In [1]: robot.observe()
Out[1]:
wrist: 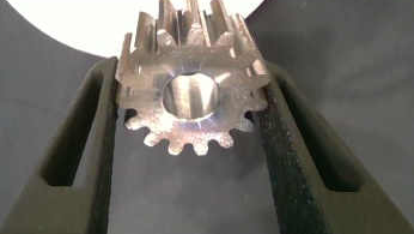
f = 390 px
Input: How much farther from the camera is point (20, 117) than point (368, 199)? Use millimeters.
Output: 116
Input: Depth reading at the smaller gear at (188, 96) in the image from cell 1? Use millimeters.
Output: 110
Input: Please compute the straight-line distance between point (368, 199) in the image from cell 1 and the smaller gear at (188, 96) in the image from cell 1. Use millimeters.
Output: 51
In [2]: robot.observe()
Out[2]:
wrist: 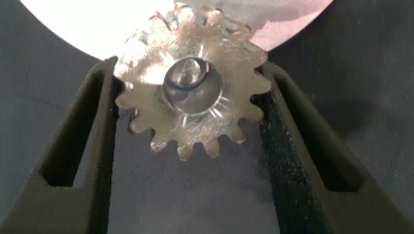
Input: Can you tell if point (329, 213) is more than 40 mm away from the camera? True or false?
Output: true
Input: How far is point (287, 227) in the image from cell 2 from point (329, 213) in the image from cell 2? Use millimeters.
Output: 23
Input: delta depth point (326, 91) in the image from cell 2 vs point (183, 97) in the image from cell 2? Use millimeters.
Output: 64
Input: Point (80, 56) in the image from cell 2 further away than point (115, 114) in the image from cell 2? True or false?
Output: true
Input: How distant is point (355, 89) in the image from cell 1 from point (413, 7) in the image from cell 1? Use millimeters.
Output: 45
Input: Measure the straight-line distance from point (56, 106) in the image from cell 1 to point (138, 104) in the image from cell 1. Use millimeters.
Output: 110
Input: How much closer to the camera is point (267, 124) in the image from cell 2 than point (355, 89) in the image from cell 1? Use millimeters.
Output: 93
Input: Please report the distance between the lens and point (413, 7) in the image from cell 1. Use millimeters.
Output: 184
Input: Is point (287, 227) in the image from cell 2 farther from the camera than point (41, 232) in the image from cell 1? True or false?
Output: true
